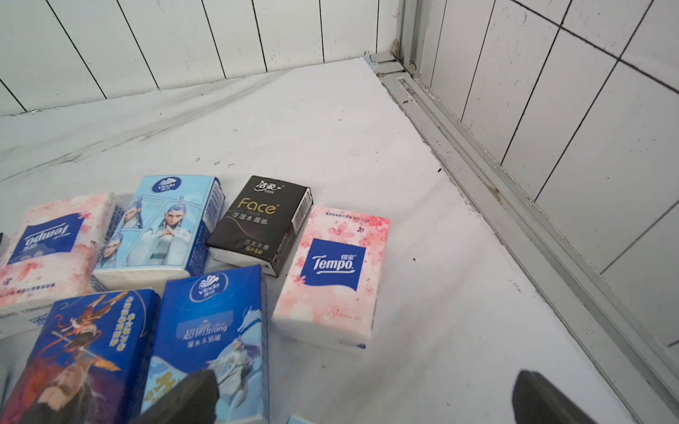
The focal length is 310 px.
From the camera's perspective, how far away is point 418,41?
414mm

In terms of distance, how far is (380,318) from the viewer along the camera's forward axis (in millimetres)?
185

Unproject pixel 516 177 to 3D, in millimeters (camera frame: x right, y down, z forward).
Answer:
(183, -33, 305)

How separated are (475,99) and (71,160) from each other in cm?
39.6

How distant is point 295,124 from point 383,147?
9.1 cm

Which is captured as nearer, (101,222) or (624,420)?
(624,420)

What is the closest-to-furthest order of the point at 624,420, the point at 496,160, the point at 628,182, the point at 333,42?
1. the point at 624,420
2. the point at 628,182
3. the point at 496,160
4. the point at 333,42

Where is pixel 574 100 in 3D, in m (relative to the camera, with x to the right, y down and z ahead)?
(0.189, -0.083, 0.233)

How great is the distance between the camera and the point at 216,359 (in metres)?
0.15

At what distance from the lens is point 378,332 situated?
0.590ft

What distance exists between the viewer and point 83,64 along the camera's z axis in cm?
36.2

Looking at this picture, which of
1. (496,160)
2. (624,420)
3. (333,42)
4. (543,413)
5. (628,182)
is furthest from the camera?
(333,42)

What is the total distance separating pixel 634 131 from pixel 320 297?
0.23 metres

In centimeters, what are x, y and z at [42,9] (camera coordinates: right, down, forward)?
(-28.5, -18.2, 32.6)

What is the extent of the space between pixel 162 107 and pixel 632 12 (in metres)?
0.40

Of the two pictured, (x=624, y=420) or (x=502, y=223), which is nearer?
(x=624, y=420)

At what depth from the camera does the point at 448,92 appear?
1.238 ft

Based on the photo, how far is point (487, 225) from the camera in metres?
0.23

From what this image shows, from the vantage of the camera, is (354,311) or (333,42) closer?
(354,311)

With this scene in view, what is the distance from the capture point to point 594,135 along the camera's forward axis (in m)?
0.23

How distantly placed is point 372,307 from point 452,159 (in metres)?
0.19

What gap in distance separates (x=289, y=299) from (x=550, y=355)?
15.0 centimetres

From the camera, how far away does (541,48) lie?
0.25 meters
